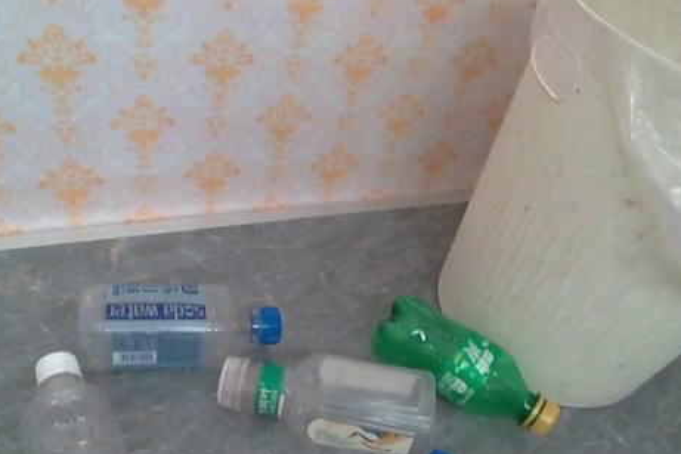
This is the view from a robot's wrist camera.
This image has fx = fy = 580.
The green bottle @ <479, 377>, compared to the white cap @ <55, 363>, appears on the right side in the image.
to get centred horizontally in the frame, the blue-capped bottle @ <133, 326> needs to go right.
